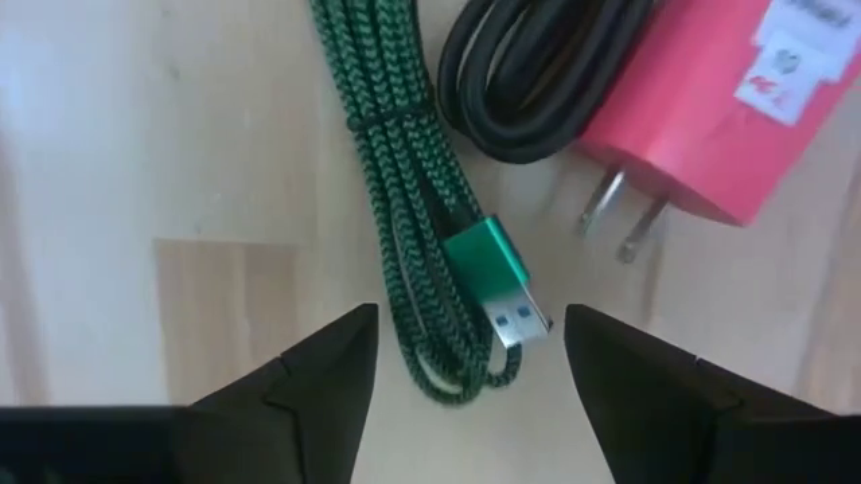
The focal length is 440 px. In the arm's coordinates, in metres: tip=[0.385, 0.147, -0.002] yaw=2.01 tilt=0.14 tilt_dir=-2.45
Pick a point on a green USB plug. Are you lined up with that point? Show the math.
Green USB plug: at (497, 280)
Going straight down, the gripper lands at: (474, 318)
Gap right in the picture ≈ 0.004 m
Gap up in the picture ≈ 0.014 m
Picture right, in the arm's axes = (cos(yaw), sin(yaw)) = (cos(2.01), sin(2.01)) = (-0.425, 0.905)
Picture up, in the arm's axes = (-sin(yaw), cos(yaw)) = (-0.905, -0.425)
Move = gap right · picture right + gap up · picture up = 0.004 · (-0.425, 0.905) + 0.014 · (-0.905, -0.425) = (-0.014, -0.002) m
Goal = tip + move = (0.385, 0.147) + (-0.014, -0.002) = (0.371, 0.145) m
Length of the move = √((-0.014)² + (-0.002)²) = 0.014 m
Lined up (within 0.02 m)? 0.014 < 0.02, so yes
